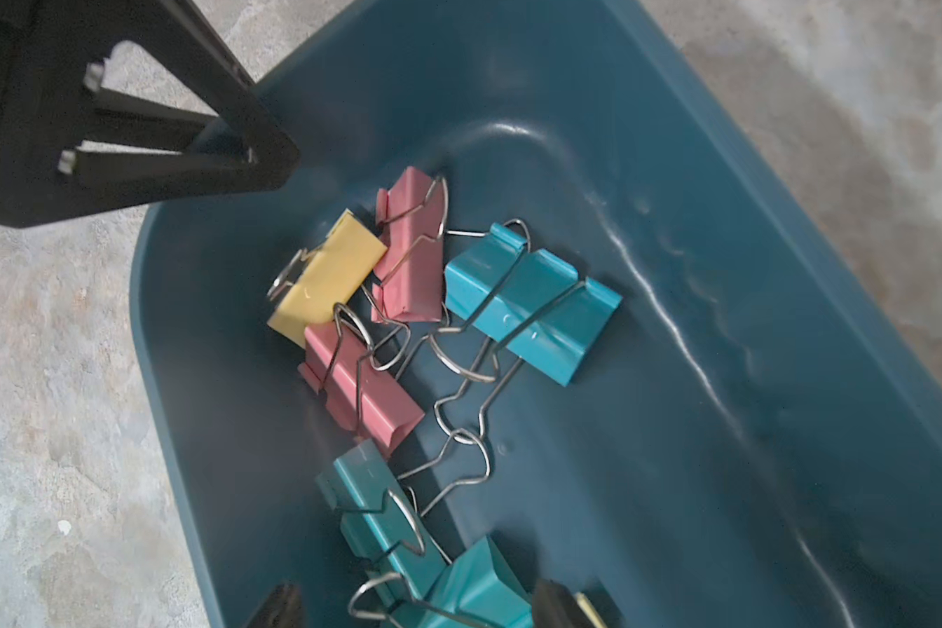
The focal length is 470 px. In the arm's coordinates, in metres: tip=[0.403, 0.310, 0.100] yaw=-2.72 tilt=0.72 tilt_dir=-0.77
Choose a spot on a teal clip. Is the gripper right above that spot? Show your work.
Teal clip: at (448, 622)
Going straight down, the gripper lands at: (483, 535)
Error right in the picture ≈ -0.011 m
Error up in the picture ≈ -0.025 m
Picture right, in the arm's axes = (cos(yaw), sin(yaw)) = (cos(-2.72), sin(-2.72)) = (-0.912, -0.409)
Picture up, in the arm's axes = (-sin(yaw), cos(yaw)) = (0.409, -0.912)
Move = error right × picture right + error up × picture up = -0.011 × (-0.912, -0.409) + (-0.025) × (0.409, -0.912) = (0.000, 0.027) m
Goal = tip + move = (0.403, 0.310) + (0.000, 0.027) = (0.403, 0.337) m
Length of the move = √(0.000² + 0.027²) = 0.027 m
Lined up (within 0.02 m)? 0.027 ≥ 0.02, so no
